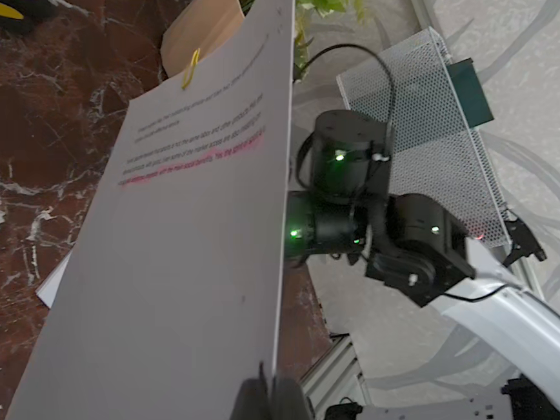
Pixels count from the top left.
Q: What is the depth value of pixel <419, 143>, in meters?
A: 0.737 meters
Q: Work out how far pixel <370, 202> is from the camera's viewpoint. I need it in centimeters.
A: 37.9 centimeters
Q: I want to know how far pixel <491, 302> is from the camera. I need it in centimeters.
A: 39.8 centimeters
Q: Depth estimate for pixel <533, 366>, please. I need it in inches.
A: 16.8 inches
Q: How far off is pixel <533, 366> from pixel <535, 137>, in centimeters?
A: 44.5 centimeters
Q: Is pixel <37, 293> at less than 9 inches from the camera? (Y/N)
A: N
